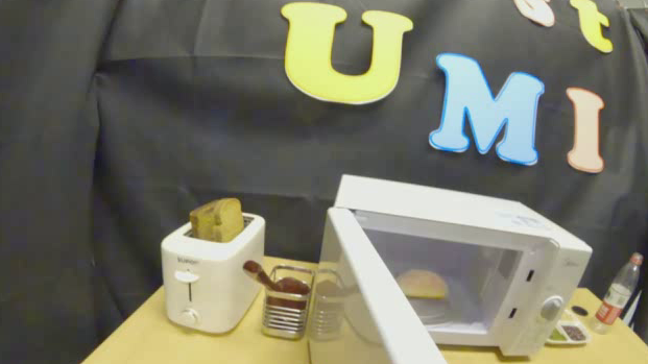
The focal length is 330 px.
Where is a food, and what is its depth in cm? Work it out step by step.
Position in the image: (217, 219)
Opposite edges: (191, 226), (243, 216)
Size in the image = sqrt((243 - 191)^2 + (226 - 216)^2) = 53 px
Actual size: about 9.2 cm
Depth = focal length * actual size / size in the image = 330 * 9.2 / 53 = 57.3 cm
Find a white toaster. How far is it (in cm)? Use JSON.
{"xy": [213, 289], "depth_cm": 49.5}
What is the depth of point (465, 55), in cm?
75.9
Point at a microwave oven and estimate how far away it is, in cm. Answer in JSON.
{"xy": [463, 237], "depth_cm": 44.5}
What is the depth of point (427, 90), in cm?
79.5
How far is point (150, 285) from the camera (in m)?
0.91
